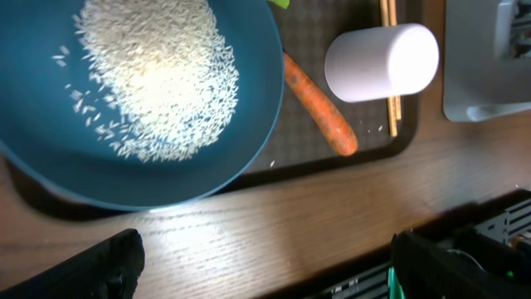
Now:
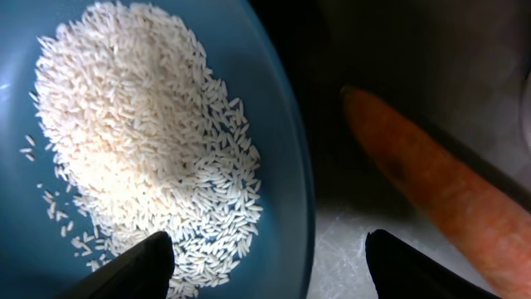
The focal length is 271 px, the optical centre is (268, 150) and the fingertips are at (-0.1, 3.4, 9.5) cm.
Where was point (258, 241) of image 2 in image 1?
[235, 115]
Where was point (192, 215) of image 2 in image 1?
[199, 104]
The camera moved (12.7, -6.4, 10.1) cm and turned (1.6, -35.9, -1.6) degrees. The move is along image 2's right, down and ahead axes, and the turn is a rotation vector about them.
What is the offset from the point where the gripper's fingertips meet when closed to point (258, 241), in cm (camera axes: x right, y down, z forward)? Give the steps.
Match in image 1: (235, 115)
Lens distortion: small
Corrected for the turn = (235, 115) rotated by (-1.6, 35.9, 1.6) degrees = (419, 120)
Parallax in x = 419 - 258 = 161 px
Pixels from centre = 419 - 268 = 151 px
Depth = (focal length · move right - pixels from centre · move ahead) / parallax = (271 · 12.7 - 151 · 10.1) / 161 = (3441.7 - 1525.1) / 161 = 1916.6 / 161 = 11.9 cm
Right of the camera = (x - centre x) · depth / focal length = (258 - 268) · 11.9 / 271 = -0.4 cm
Down from the camera = (y - centre y) · depth / focal length = (241 - 150) · 11.9 / 271 = 4.0 cm
From the fingertips = (right, down, depth) - fingertips = (-0.4, 4.0, 11.9) - (-0.1, 3.4, 9.5) = (-0.3, 0.6, 2.4) cm
Between the fingers? no
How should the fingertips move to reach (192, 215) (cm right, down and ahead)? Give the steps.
Match in image 1: (199, 104)
Lens distortion: small
Corrected for the turn = (199, 104) rotated by (-1.6, 35.9, 1.6) degrees = (377, 111)
Parallax in x = 377 - 192 = 185 px
Pixels from centre = 377 - 268 = 109 px
Depth = (focal length · move right - pixels from centre · move ahead) / parallax = (271 · 12.7 - 109 · 10.1) / 185 = (3441.7 - 1100.9) / 185 = 2340.8 / 185 = 12.7 cm
Right of the camera = (x - centre x) · depth / focal length = (192 - 268) · 12.7 / 271 = -3.6 cm
Down from the camera = (y - centre y) · depth / focal length = (215 - 150) · 12.7 / 271 = 3.0 cm
From the fingertips = (right, down, depth) - fingertips = (-3.6, 3.0, 12.7) - (-0.1, 3.4, 9.5) = (-3.5, -0.4, 3.2) cm
Between the fingers? no
